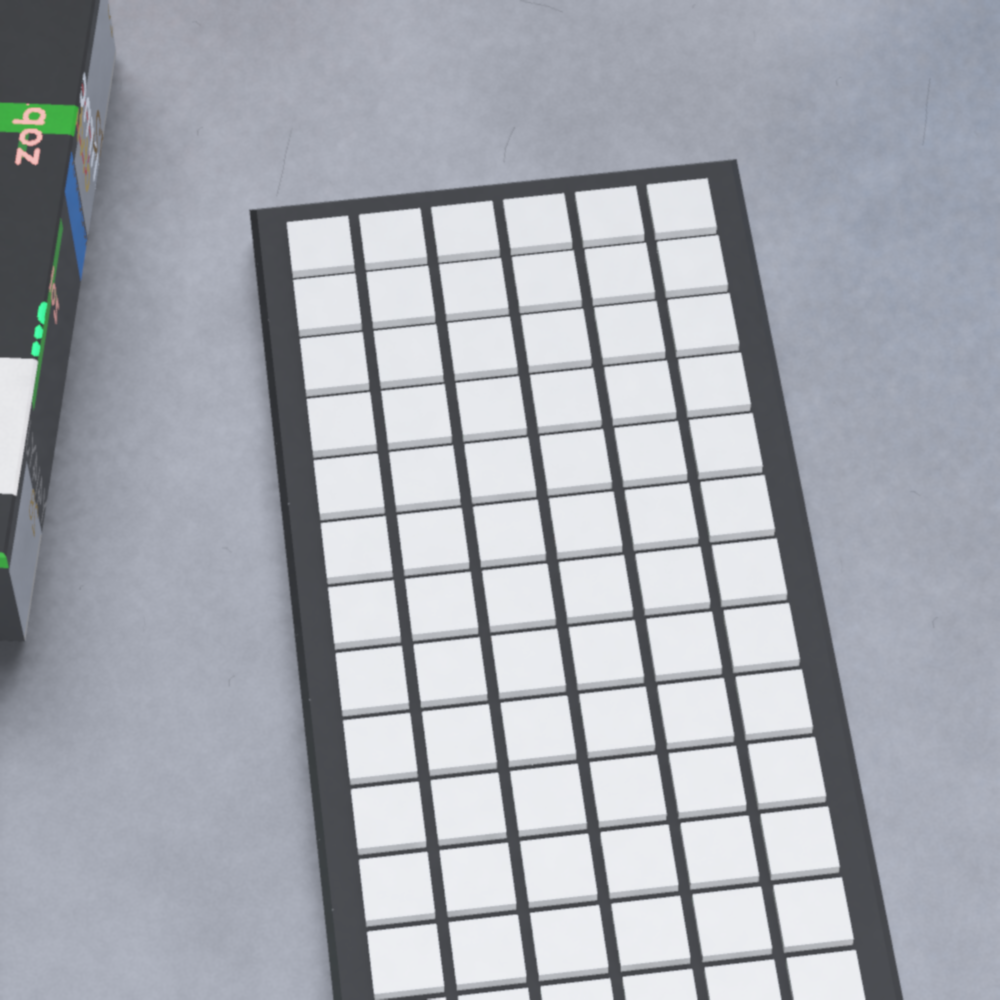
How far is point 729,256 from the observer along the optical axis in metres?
0.994

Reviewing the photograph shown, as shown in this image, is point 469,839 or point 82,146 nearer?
point 469,839

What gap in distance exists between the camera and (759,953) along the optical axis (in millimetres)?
881

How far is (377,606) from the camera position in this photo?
0.933 metres

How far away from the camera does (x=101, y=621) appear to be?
952 mm

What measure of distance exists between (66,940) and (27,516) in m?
0.109

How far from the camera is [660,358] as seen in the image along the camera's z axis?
97.7 cm

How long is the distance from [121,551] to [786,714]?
0.575 ft

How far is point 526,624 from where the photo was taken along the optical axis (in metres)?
0.931

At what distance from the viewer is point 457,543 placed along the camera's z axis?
3.093 feet

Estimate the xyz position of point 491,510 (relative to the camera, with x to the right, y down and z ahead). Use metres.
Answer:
(-0.002, 0.003, 0.948)

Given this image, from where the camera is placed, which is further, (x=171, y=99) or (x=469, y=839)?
(x=171, y=99)

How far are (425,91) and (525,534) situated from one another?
159 millimetres

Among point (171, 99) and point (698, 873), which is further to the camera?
point (171, 99)

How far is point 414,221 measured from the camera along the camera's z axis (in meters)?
0.999

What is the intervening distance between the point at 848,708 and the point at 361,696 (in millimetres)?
120

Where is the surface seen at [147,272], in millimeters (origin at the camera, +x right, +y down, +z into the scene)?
(-93, -60, 1012)
